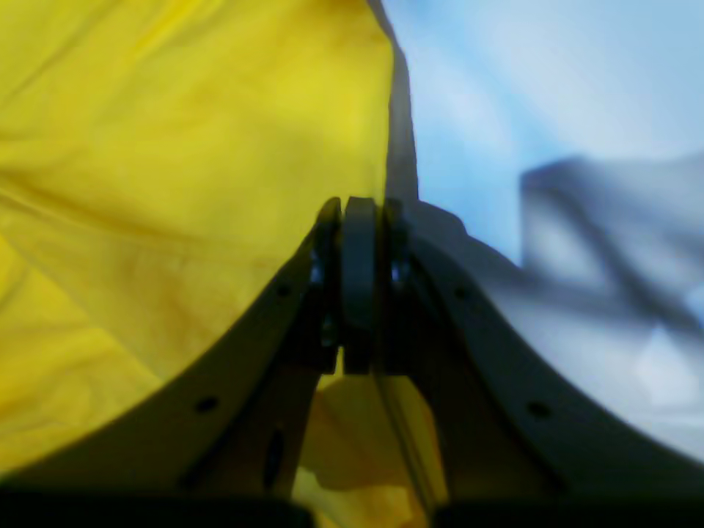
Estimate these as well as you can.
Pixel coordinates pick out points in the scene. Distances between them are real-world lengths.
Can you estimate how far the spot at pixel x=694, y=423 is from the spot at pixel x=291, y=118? 142 millimetres.
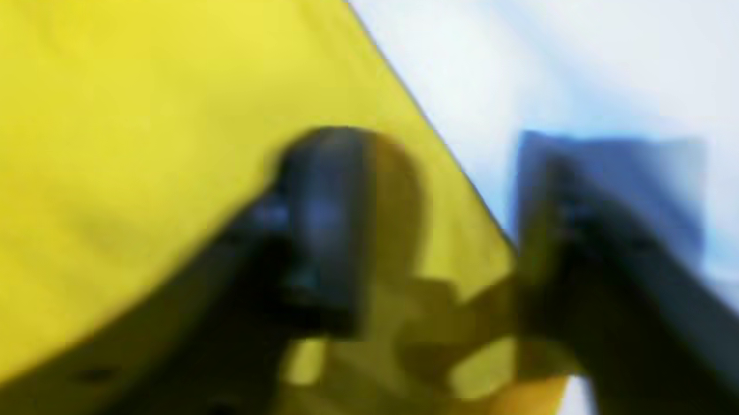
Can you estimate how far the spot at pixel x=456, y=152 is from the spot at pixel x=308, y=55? 38 millimetres.
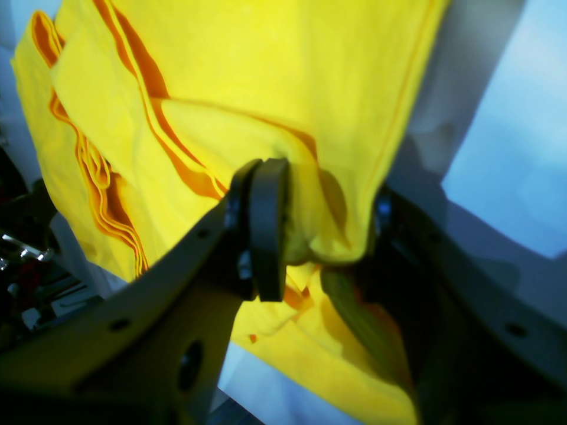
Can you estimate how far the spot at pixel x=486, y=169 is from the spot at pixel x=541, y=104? 19 millimetres.
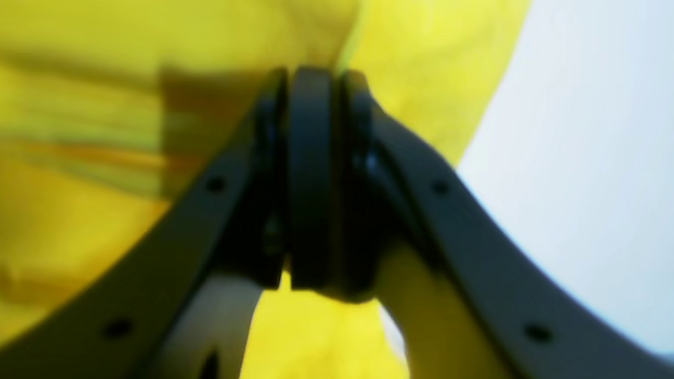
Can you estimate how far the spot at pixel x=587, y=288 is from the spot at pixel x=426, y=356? 179 millimetres.
